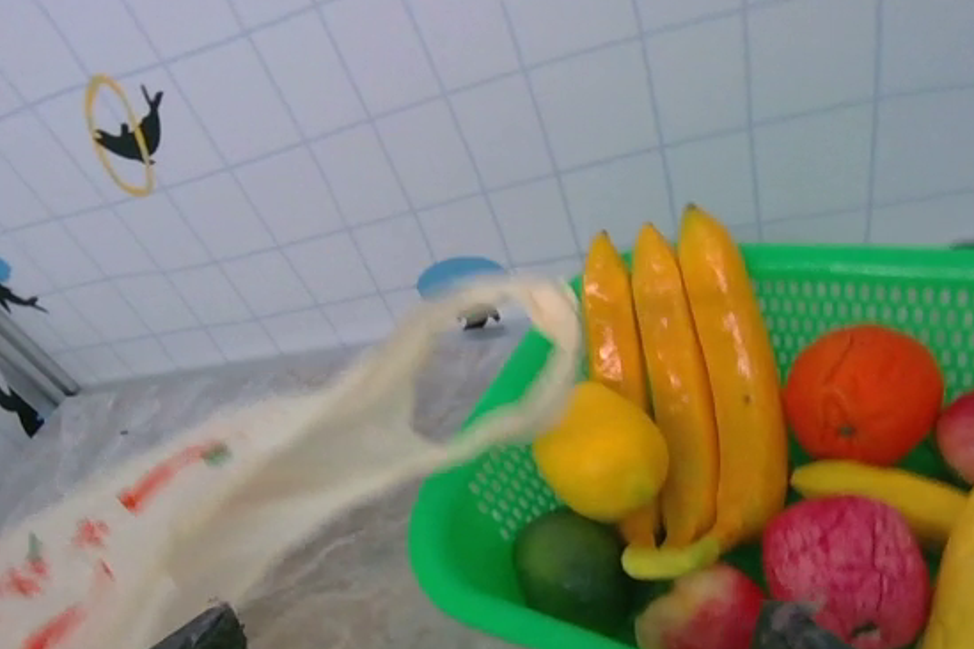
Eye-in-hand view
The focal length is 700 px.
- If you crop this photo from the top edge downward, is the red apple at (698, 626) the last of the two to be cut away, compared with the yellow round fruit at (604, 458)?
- Yes.
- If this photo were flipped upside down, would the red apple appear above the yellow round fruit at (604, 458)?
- Yes.
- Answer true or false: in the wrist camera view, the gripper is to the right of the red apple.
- False.
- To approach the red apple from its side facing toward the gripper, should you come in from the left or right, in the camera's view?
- Left.
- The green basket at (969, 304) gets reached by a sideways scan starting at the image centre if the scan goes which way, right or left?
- Right.
